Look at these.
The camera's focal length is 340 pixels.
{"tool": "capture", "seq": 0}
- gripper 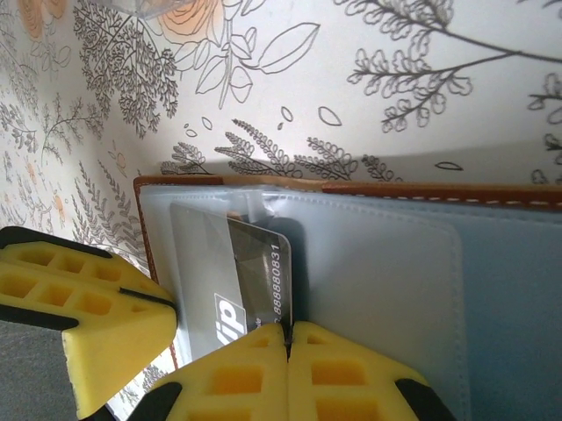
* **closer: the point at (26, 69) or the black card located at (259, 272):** black card located at (259, 272)
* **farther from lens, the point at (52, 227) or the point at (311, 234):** point at (52, 227)
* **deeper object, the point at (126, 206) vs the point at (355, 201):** point at (126, 206)
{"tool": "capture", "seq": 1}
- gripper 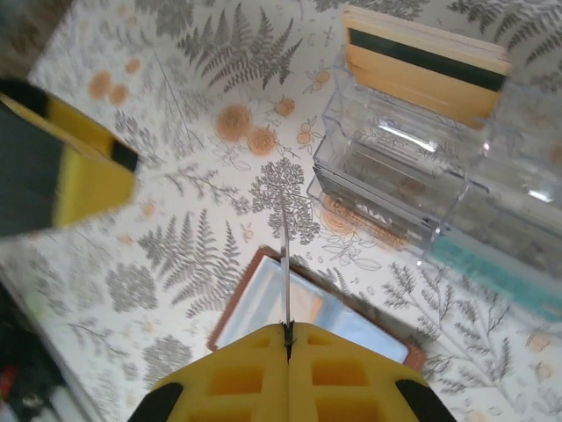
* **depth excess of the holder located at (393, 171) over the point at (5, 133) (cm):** 15.8
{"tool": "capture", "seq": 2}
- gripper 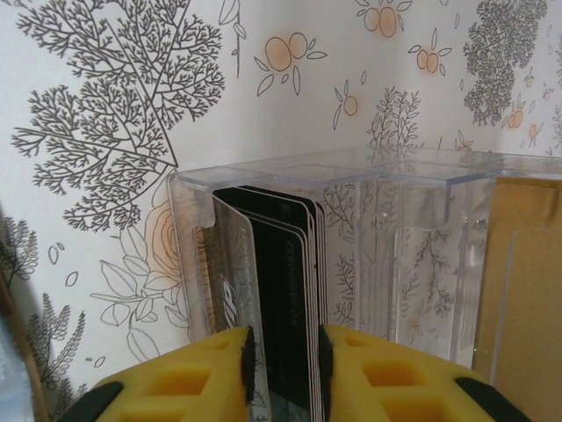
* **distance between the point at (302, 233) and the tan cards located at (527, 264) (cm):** 7.1
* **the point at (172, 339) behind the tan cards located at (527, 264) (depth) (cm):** 3.5
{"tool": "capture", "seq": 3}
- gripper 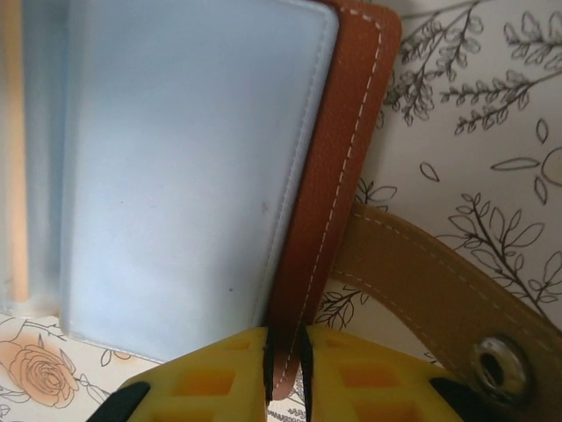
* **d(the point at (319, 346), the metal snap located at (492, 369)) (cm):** 3.4
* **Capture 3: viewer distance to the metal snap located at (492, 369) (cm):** 6.5
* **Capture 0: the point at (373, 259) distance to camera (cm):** 7.3
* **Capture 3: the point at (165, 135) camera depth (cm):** 7.9
